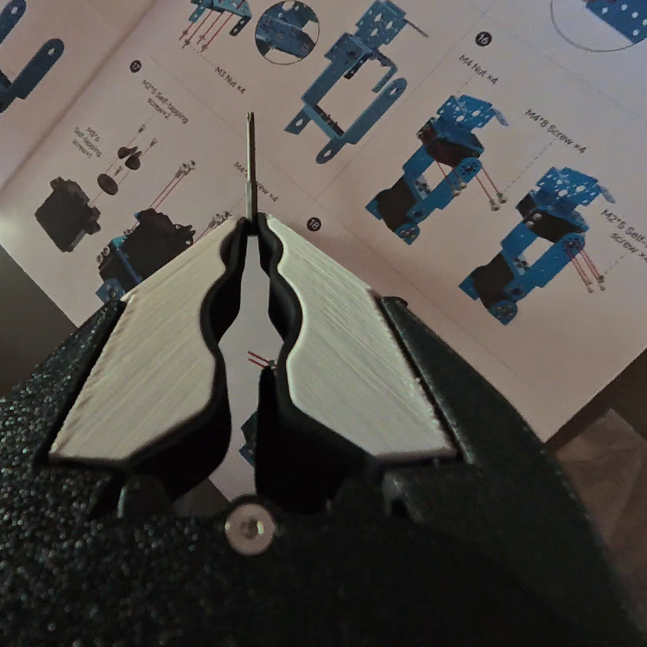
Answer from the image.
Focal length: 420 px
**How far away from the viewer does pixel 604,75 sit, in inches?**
5.5 in

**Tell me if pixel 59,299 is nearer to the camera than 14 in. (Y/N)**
Y

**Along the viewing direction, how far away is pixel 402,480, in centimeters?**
6.7 cm

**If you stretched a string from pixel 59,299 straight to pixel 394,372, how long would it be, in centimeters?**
14.2 cm

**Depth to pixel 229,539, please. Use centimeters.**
5.4 cm

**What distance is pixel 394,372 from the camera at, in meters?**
0.083 m

